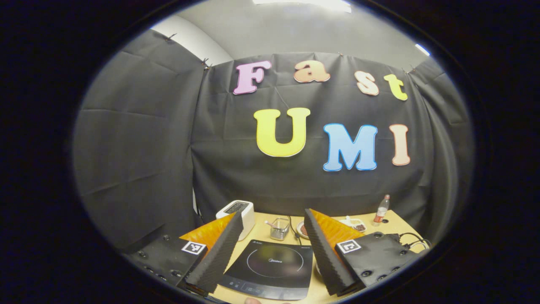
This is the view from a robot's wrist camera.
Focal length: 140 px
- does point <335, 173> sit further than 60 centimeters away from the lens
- yep
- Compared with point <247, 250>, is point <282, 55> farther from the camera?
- yep
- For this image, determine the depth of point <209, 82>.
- roughly 100.7 centimeters
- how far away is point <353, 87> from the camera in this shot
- roughly 73.9 centimeters
